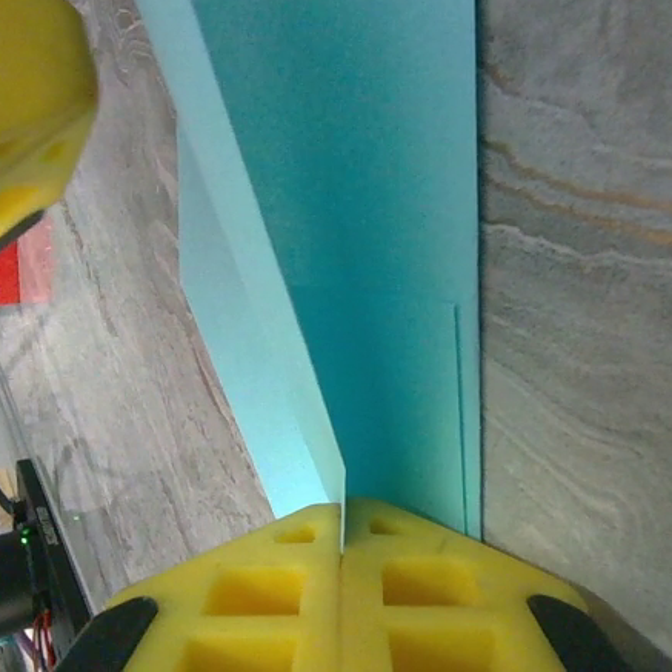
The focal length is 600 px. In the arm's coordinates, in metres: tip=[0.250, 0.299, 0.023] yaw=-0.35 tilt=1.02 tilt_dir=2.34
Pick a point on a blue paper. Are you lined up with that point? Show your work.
Blue paper: pixel (314, 53)
Going straight down, the gripper lands at: (386, 517)
Offset right in the image: about 0.011 m, after correcting for the viewing angle (in raw pixels, the point is left of the landing spot)
Offset up in the image: about 0.068 m
Image right, in the arm's axes = (cos(yaw), sin(yaw)) = (cos(-0.35), sin(-0.35)) = (0.939, -0.343)
Image up, in the arm's axes = (-sin(yaw), cos(yaw)) = (0.343, 0.939)
Move = offset right * image right + offset up * image up = 0.011 * (0.939, -0.343) + 0.068 * (0.343, 0.939) = (0.034, 0.060) m
Goal = tip + move = (0.250, 0.299) + (0.034, 0.060) = (0.284, 0.359) m
Distance to move = sqrt(0.034^2 + 0.060^2) = 0.069 m
Lined up (within 0.02 m)? 0.069 >= 0.02, so no
